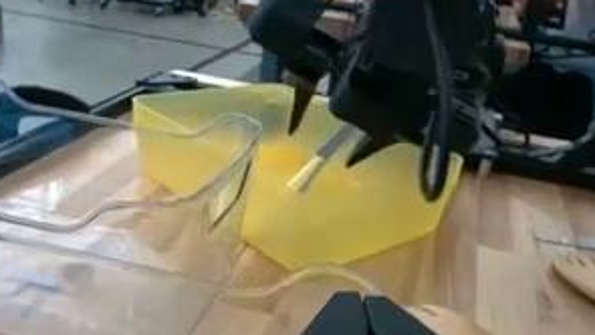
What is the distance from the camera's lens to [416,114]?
41.6 centimetres

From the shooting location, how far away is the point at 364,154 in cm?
55.4

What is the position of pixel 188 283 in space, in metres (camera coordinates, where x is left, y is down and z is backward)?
(0.076, 0.082, -0.454)

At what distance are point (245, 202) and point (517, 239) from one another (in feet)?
0.86

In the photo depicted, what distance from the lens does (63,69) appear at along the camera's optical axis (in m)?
3.47

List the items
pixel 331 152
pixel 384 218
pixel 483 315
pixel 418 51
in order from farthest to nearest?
pixel 331 152 > pixel 384 218 > pixel 483 315 > pixel 418 51

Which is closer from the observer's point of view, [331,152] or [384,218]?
[384,218]

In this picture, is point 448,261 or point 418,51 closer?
point 418,51

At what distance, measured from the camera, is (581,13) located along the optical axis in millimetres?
2227

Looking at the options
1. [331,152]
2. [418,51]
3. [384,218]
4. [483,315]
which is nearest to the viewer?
[418,51]

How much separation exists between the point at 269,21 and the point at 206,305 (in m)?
0.20

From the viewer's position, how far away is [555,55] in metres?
2.30

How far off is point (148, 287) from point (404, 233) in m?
0.22

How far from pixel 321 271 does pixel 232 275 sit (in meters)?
0.07

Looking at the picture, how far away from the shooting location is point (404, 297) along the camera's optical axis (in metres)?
0.47

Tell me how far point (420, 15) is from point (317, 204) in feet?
0.55

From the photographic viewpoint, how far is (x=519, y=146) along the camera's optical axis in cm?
78.3

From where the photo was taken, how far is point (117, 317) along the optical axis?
0.41 metres

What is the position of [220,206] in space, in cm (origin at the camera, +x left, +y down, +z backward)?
(5.0, 2.6, -42.6)

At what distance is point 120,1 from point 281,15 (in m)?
4.73

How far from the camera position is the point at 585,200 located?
0.70 m

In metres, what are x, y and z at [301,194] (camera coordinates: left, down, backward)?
(-0.003, 0.020, -0.471)
